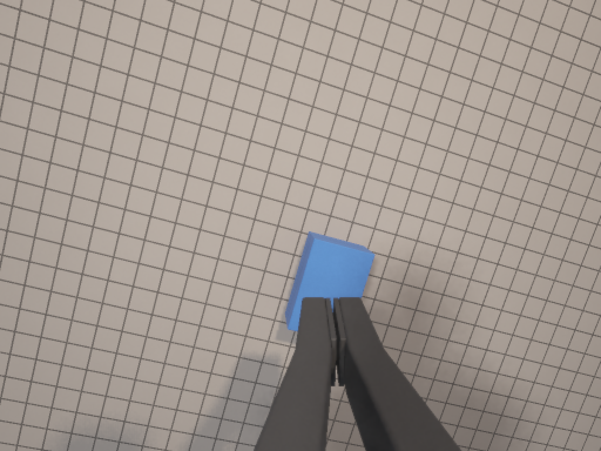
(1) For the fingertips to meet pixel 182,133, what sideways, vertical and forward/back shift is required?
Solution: Move 70 millimeters left, 55 millimeters up and 86 millimeters forward.
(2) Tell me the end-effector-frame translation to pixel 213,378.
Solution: 60 millimeters left, 80 millimeters down and 67 millimeters forward in the gripper frame.
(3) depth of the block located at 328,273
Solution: The camera is 189 millimeters from the block located at 328,273.
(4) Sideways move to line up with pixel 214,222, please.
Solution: Close to 56 millimeters left.
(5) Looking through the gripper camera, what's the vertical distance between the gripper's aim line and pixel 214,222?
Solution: Move 9 millimeters up.
